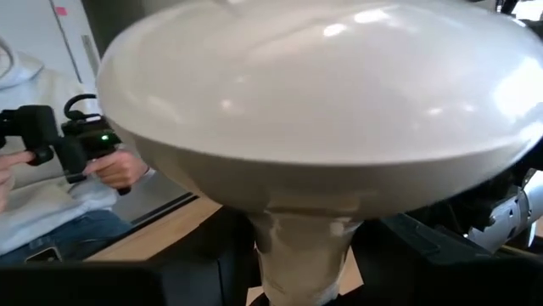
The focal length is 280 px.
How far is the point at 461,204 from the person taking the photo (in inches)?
6.63

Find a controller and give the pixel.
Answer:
[71,155]

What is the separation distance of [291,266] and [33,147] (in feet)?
1.74

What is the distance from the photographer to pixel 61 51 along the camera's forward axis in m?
2.36

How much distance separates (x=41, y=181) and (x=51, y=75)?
0.27 m

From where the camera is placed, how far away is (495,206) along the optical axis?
0.18 m

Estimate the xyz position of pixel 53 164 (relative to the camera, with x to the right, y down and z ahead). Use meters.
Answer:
(-0.523, 0.023, 0.640)

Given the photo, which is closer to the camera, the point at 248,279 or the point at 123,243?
the point at 248,279

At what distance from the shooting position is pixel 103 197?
2.409ft

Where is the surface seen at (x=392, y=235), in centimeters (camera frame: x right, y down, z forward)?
(2.9, 2.0, 6.8)

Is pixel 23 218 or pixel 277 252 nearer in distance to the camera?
pixel 277 252

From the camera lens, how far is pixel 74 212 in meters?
0.67

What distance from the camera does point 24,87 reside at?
2.039 ft

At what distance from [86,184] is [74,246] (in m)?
0.25

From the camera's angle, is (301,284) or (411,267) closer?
(411,267)

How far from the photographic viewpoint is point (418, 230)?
0.07 m

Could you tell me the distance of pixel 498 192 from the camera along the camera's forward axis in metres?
0.18

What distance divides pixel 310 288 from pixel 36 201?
2.504 ft
